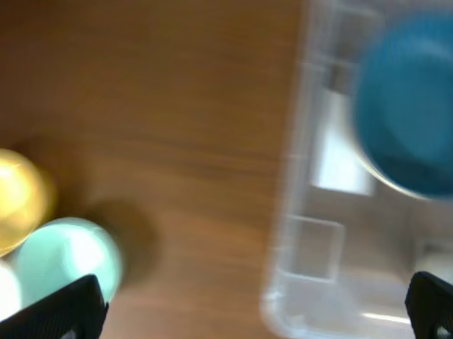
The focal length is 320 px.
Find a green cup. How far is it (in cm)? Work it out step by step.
Location: (69, 251)
Endpoints: (13, 263), (120, 257)
Size in the image = sqrt((120 - 13)^2 + (263 - 257)^2) = 107 px
True size ≈ 12.5 cm
Depth = focal length * true size / size in the image = 320 * 12.5 / 107 = 37.4 cm
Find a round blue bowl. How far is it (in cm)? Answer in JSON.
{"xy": [445, 107], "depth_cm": 35.9}
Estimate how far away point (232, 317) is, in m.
0.400
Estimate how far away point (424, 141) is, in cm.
36.3
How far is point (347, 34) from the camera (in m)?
0.401
